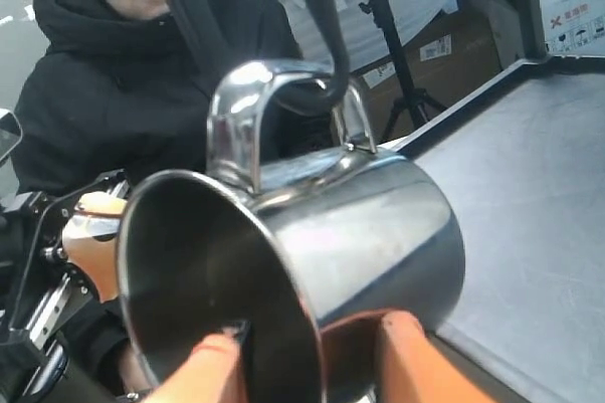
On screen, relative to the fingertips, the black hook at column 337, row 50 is higher.
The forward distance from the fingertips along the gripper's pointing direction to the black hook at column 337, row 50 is 3 cm.
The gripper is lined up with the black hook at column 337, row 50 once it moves 0 cm to the right and 7 cm up.
